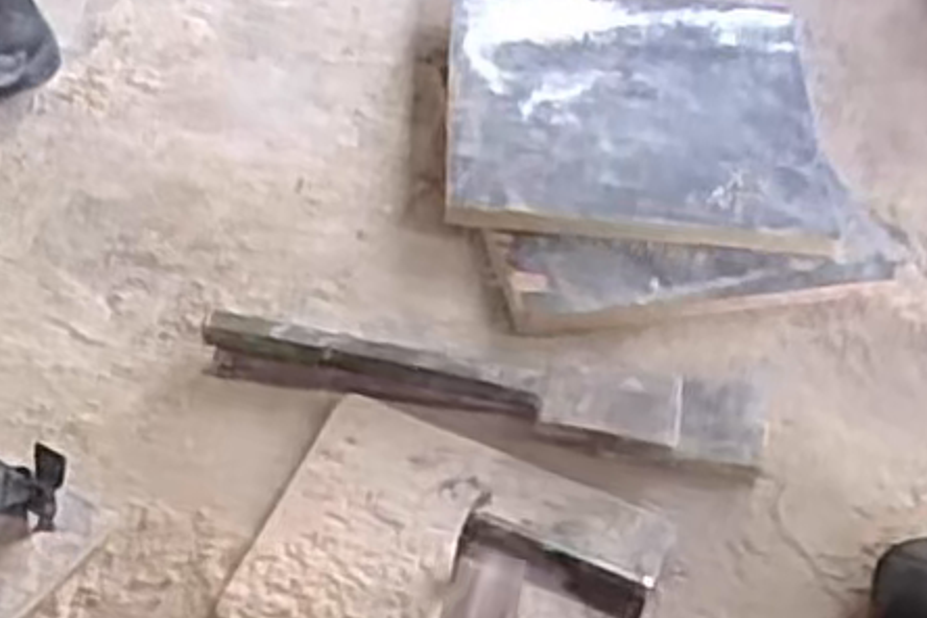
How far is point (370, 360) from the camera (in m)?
0.784
